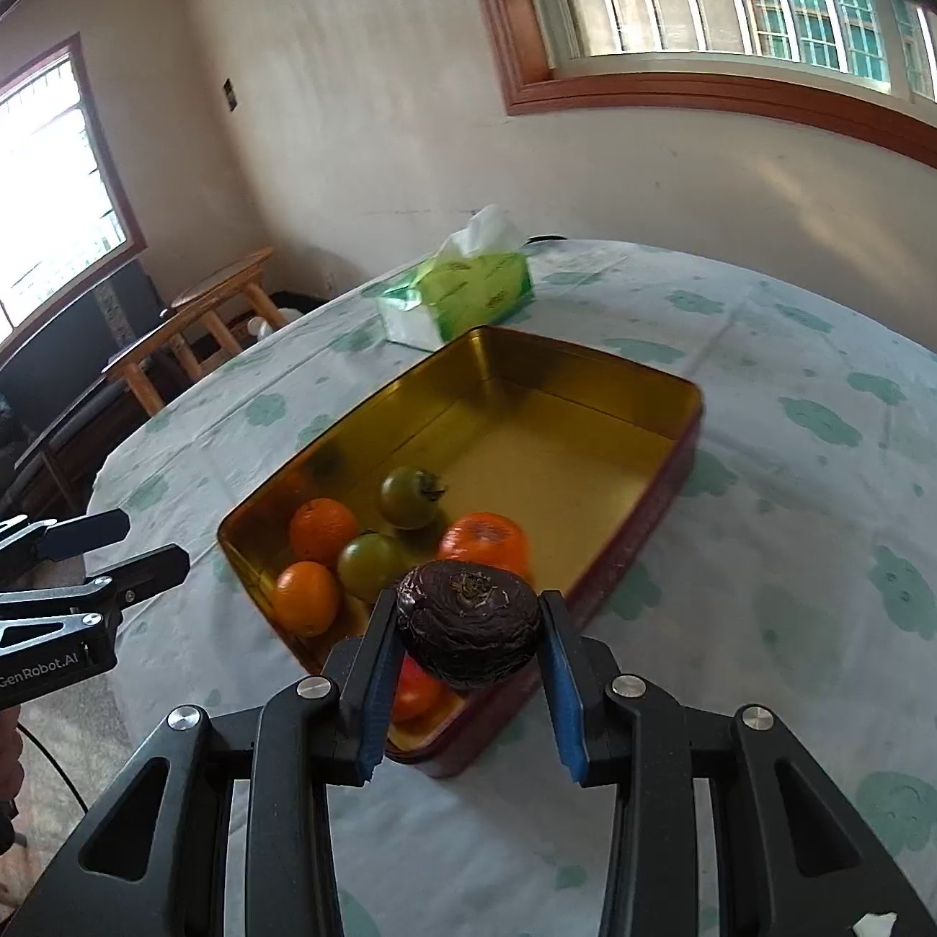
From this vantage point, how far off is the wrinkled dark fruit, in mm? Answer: 100
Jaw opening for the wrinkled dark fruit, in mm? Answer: 35
